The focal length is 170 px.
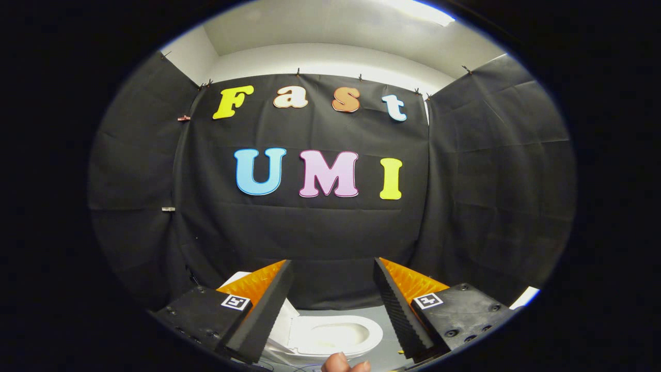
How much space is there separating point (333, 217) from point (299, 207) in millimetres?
206

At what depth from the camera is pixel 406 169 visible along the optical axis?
1099mm

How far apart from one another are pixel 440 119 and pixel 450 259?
3.860ft

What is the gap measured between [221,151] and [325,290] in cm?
125.4

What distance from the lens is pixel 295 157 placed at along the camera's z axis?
3.148ft

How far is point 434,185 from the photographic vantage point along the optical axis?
1.080 m

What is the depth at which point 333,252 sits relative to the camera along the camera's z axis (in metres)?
0.985

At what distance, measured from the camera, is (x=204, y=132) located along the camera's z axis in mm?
826

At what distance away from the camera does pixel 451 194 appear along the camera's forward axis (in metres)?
0.936

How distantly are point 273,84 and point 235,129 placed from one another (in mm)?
473

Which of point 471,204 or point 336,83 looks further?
point 336,83

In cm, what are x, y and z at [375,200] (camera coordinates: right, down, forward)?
(25.9, 5.3, 105.1)

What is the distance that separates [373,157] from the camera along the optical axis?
1055mm

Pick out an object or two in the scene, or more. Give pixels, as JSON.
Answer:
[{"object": "white lid", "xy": [282, 323]}, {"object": "white toilet", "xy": [330, 335]}]

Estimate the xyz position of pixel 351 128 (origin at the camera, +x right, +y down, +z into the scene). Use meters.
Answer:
(0.112, -0.479, 1.031)

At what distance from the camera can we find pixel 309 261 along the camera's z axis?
3.127 feet

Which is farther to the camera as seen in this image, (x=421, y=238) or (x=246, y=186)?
(x=421, y=238)
